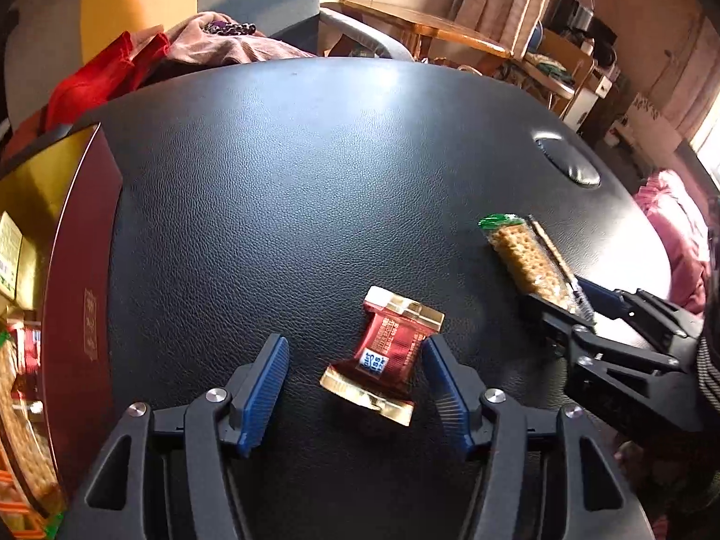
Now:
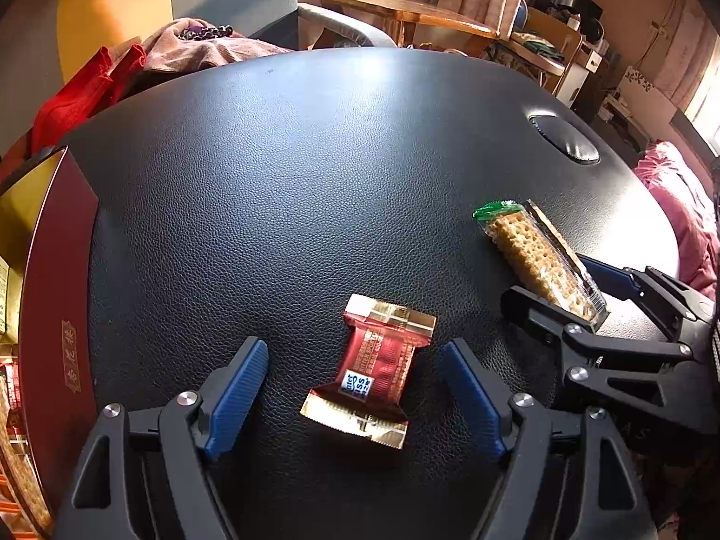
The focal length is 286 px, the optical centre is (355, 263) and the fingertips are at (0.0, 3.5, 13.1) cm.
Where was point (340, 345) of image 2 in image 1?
[355, 331]
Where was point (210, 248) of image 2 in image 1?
[236, 234]
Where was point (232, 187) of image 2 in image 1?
[258, 180]
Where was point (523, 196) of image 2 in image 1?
[524, 212]
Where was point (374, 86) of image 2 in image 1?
[392, 98]
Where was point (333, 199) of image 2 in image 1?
[352, 201]
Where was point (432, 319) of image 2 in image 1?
[440, 315]
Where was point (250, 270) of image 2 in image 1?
[274, 257]
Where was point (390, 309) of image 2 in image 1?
[404, 302]
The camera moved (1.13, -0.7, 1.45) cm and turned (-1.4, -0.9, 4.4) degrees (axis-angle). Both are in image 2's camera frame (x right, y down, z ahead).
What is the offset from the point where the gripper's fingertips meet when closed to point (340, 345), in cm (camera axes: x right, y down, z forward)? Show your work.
In image 1: (355, 331)
Lens distortion: small
Corrected for the turn = (355, 331) rotated by (1.4, 0.9, -4.4) degrees = (364, 323)
Disparity in x = 364 - 340 = 24 px
Pixels from centre = 364 - 355 = 9 px
Depth = (focal length * move right - pixels from centre * move ahead) / disparity = (286 * 1.13 - 9 * 1.45) / 24 = (323.18 - 13.05) / 24 = 310.13 / 24 = 12.9 cm
Right of the camera = (x - centre x) * depth / focal length = (340 - 355) * 12.9 / 286 = -0.7 cm
Down from the camera = (y - centre y) * depth / focal length = (345 - 263) * 12.9 / 286 = 3.7 cm
From the fingertips = (right, down, depth) - fingertips = (-0.7, 3.7, 12.9) - (0.0, 3.5, 13.1) = (-0.7, 0.2, -0.2) cm
Between the fingers? yes
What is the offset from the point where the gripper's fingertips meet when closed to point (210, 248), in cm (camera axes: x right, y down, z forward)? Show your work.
In image 1: (236, 234)
Lens distortion: too large to triangulate
Depth by eye: about 14.2 cm
Right of the camera: about -7.9 cm
Down from the camera: about -0.8 cm
From the fingertips = (right, down, depth) - fingertips = (-7.9, -0.8, 14.2) - (0.0, 3.5, 13.1) = (-7.9, -4.3, 1.1) cm
Between the fingers? no
